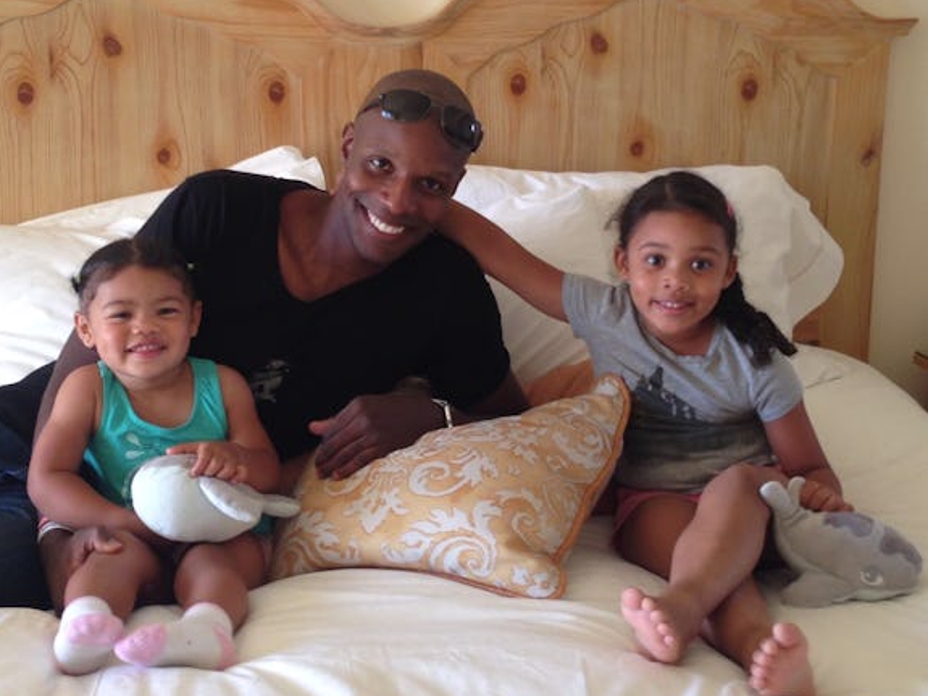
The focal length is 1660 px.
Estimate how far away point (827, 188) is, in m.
2.843
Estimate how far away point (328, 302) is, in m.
2.119
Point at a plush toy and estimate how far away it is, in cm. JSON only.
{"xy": [199, 503], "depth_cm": 180.6}
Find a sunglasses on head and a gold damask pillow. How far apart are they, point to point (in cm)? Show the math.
Sunglasses on head: pixel (422, 109), depth ≈ 205.7 cm
Gold damask pillow: pixel (468, 498), depth ≈ 183.5 cm
Offset across the image ≈ 46.2 cm
Depth offset = 205.7 - 183.5 = 22.2 cm
Total distance = sqrt(offset across the image^2 + depth offset^2) = sqrt(46.2^2 + 22.2^2) = 51.3 cm
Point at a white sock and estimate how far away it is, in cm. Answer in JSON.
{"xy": [183, 640], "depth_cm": 162.8}
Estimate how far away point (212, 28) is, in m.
2.715
